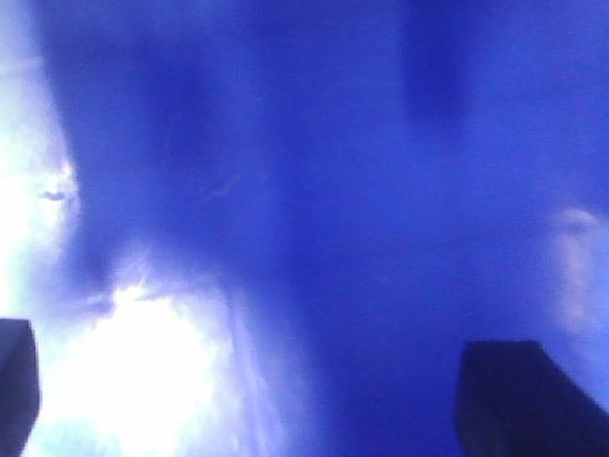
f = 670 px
How far apart are the point at [82, 118] and the point at [593, 132] in real space, point to point, in cm?
12.8 centimetres
Tell me how far into the scene the point at [593, 132] sits, measured from the camera. I need it in cm.
17.9 centimetres
Give the 3D distance separating the point at [585, 361] and the point at [583, 398]. I need it in cm.
9.0 centimetres
What distance separates the point at [583, 398] from the camera, in cm?
10.4 centimetres
how far is it the point at [244, 67] to the point at [277, 201]
I need it in cm.
3.5 centimetres
Where along the depth axis is the point at [277, 201], counting from the camera, in cm?
17.3 centimetres
Tell me the distance between the camera and the point at [244, 67]. I need it in cm.
16.7 centimetres
